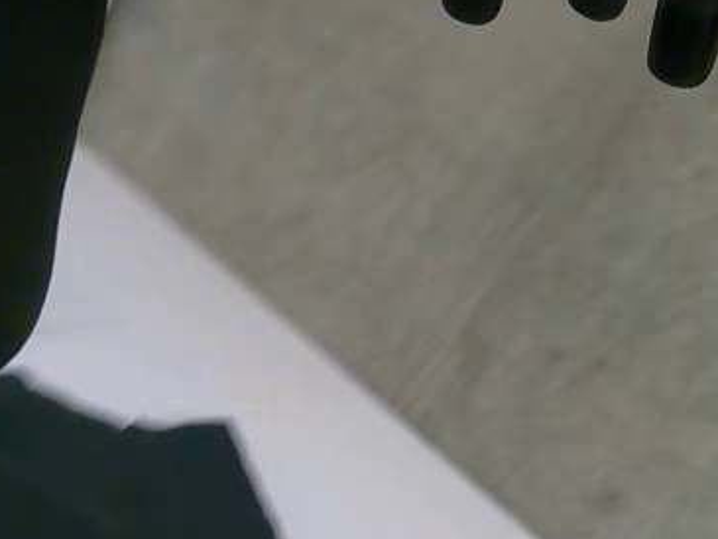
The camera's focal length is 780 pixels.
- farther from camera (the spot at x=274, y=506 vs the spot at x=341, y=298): the spot at x=341, y=298
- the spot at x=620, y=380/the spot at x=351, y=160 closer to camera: the spot at x=620, y=380
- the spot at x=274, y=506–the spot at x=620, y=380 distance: 325 mm
